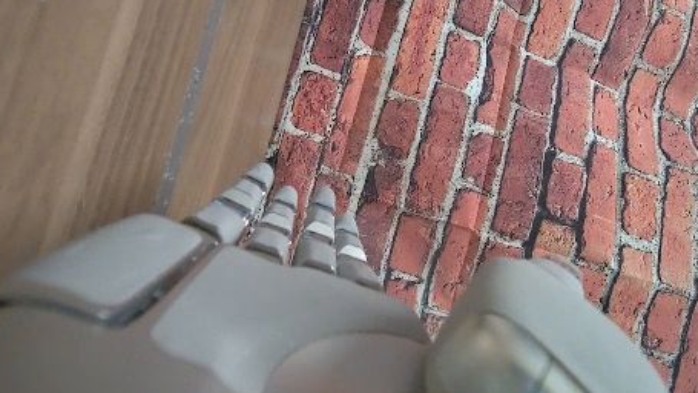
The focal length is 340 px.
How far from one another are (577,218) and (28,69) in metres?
0.622

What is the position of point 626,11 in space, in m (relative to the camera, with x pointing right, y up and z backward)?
(0.478, 0.294, -0.558)

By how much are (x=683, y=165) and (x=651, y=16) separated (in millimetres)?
243

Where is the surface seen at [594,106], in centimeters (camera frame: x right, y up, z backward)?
(41.7, 14.1, -55.8)

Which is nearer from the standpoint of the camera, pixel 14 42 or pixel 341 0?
pixel 14 42

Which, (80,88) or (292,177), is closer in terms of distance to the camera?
(80,88)

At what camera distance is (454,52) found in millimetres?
537

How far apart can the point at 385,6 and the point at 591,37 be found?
0.358 m

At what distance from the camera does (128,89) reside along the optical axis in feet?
0.557

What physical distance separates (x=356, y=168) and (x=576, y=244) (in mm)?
359

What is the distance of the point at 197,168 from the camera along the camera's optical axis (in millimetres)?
275

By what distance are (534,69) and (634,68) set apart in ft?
0.636

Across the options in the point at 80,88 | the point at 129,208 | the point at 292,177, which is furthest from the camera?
the point at 292,177

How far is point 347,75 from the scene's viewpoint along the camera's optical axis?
527mm

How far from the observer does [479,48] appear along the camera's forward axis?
54.4 cm

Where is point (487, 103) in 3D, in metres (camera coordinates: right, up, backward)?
(0.224, 0.139, -0.537)

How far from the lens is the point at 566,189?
52.7cm

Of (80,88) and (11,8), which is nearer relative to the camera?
(11,8)

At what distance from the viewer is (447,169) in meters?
0.526

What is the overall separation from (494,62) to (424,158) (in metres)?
0.195

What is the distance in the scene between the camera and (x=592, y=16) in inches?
21.91

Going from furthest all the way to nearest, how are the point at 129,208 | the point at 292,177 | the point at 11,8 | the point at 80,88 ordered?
the point at 292,177 > the point at 129,208 > the point at 80,88 > the point at 11,8

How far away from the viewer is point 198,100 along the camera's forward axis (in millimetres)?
246
